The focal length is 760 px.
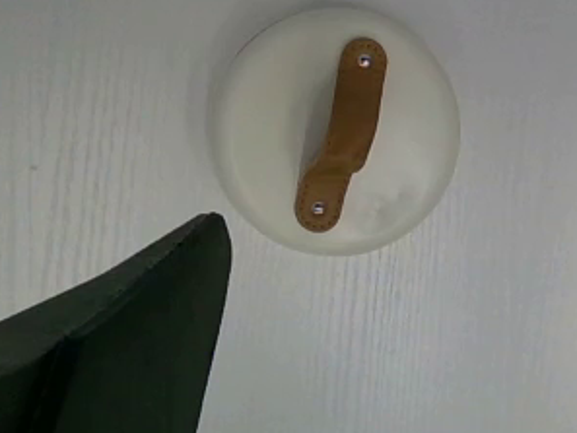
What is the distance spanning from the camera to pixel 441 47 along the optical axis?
0.33 meters

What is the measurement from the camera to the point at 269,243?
1.139ft

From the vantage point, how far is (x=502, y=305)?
1.174 feet

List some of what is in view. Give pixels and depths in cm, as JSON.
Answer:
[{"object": "lid", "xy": [403, 107], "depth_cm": 31.6}]

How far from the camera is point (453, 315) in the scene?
0.36m

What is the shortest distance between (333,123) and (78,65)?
0.11 meters

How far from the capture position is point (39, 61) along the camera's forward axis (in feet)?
1.07

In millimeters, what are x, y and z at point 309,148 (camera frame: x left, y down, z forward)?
(-9, -28, 315)

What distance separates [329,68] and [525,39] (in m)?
0.10

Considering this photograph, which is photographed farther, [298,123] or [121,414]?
[298,123]

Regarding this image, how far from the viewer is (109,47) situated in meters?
0.33

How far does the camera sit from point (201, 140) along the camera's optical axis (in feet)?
1.10

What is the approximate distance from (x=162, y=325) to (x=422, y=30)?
245 millimetres

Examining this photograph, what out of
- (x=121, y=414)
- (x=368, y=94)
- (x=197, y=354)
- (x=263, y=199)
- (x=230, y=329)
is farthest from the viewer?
(x=230, y=329)

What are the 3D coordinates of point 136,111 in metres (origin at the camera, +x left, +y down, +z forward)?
(0.063, -0.045, 0.333)

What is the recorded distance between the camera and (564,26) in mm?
330

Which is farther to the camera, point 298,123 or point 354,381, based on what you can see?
point 354,381

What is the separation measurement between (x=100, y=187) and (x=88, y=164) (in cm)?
1.1
